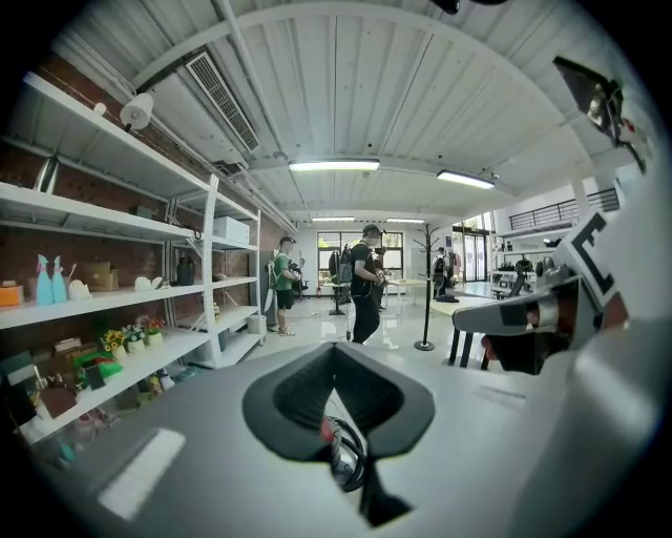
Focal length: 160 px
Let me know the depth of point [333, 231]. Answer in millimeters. 4871
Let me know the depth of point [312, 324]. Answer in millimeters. 3068
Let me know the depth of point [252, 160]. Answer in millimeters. 2043
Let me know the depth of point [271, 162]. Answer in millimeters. 2017
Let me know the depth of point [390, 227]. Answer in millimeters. 4964
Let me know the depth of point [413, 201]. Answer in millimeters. 3701
